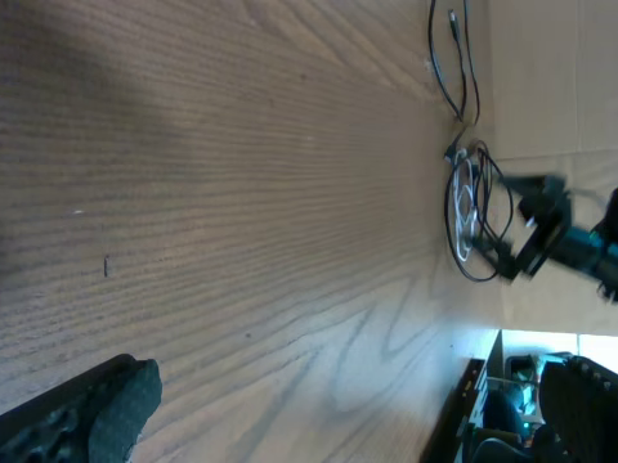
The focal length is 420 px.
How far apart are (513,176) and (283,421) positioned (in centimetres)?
40.6

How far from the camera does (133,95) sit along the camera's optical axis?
0.514ft

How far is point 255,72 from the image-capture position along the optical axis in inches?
8.38

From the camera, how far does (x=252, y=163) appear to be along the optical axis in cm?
21.1

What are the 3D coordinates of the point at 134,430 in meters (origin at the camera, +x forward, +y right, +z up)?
(0.092, -0.037, -0.042)

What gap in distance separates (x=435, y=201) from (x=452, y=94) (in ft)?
0.612

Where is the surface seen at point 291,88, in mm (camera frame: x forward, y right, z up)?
(240, -9, 82)

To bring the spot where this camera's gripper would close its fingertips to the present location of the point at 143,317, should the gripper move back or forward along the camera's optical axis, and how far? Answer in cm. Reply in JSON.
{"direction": "forward", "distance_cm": 6.3}

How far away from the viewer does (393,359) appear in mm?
362

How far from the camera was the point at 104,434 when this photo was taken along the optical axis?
0.276 feet

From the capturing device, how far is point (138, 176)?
15.7cm

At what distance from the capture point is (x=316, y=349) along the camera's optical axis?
25.6 centimetres

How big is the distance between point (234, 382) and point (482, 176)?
25.70 inches

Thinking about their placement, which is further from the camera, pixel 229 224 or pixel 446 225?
pixel 446 225

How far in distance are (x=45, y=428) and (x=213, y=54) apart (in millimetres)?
164

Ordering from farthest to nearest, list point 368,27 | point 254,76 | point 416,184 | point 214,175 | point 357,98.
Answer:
point 416,184
point 368,27
point 357,98
point 254,76
point 214,175

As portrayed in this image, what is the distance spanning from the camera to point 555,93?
823 millimetres

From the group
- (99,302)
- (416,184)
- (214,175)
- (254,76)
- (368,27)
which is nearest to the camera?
(99,302)

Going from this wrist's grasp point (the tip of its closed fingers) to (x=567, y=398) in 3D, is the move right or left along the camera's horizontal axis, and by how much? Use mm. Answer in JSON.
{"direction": "right", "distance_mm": 45}

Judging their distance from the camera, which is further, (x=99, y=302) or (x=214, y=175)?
(x=214, y=175)

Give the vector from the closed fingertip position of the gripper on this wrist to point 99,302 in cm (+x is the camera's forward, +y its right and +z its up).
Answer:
(5.0, -7.7, 1.0)

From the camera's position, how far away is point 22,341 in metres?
0.126

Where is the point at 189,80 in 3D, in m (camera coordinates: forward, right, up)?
(0.178, -0.049, 0.062)

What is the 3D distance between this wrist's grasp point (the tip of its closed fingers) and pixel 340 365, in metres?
0.197

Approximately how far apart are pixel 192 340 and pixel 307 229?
0.099m

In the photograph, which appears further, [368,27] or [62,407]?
[368,27]

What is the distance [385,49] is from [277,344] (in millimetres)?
272
